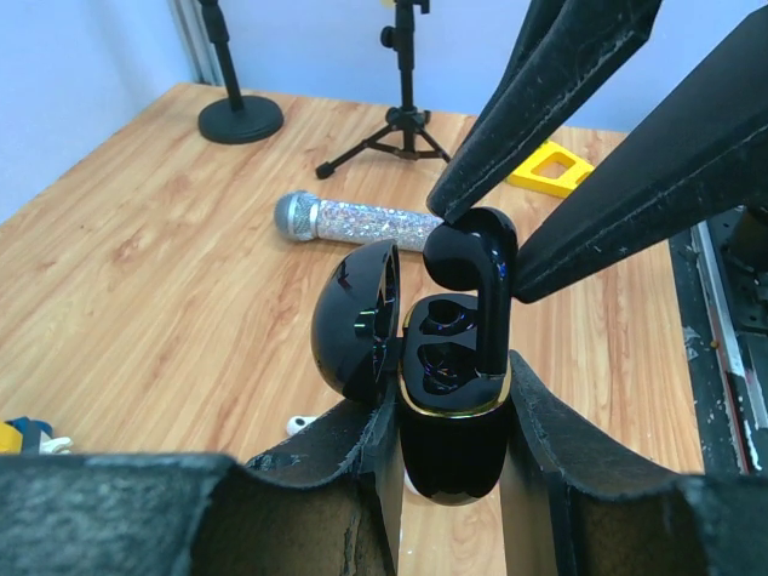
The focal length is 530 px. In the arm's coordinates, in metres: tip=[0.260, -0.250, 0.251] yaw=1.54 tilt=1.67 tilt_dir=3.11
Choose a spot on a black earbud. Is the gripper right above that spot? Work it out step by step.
Black earbud: at (471, 247)
Where the gripper would land: (456, 357)
Gap right in the picture: about 0.004 m
Gap up in the picture: about -0.021 m (measured in the arm's xy plane; from this camera angle, the point appears above the landing spot)
Picture right, in the arm's axes = (cos(yaw), sin(yaw)) = (cos(1.54), sin(1.54)) = (0.031, 1.000)
Picture up, in the arm's axes = (-sin(yaw), cos(yaw)) = (-1.000, 0.031)
Move = gap right * picture right + gap up * picture up = 0.004 * (0.031, 1.000) + (-0.021) * (-1.000, 0.031) = (0.021, 0.003) m
Target = tip + move = (0.260, -0.250) + (0.021, 0.003) = (0.281, -0.247) m
Length of the move = sqrt(0.021^2 + 0.003^2) = 0.021 m
Lined up (within 0.02 m)? 0.021 >= 0.02, so no
